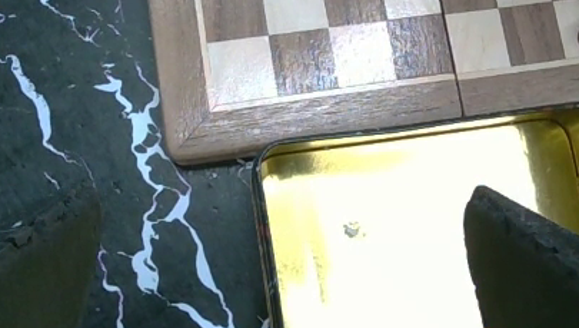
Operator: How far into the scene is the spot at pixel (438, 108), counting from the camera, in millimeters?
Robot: 299 millimeters
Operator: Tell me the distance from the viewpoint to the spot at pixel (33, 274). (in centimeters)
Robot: 11.0 centimeters
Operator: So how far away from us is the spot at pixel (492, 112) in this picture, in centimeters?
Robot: 29.6 centimeters
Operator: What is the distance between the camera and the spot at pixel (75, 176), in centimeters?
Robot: 30.8 centimeters
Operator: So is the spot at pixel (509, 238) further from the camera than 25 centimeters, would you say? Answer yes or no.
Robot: No
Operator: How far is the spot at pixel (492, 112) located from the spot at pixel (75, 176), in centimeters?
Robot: 20.7 centimeters
